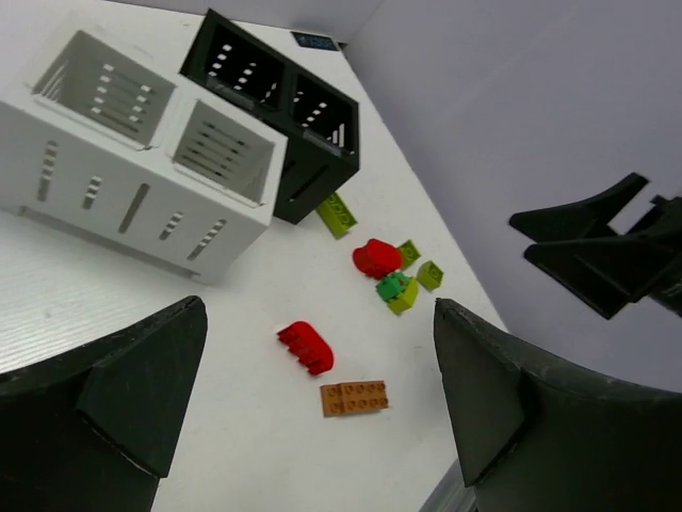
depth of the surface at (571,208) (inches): 16
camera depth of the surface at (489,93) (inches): 27
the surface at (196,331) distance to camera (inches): 6
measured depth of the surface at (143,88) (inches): 13
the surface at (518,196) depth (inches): 28
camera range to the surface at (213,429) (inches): 15
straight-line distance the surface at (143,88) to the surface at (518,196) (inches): 24
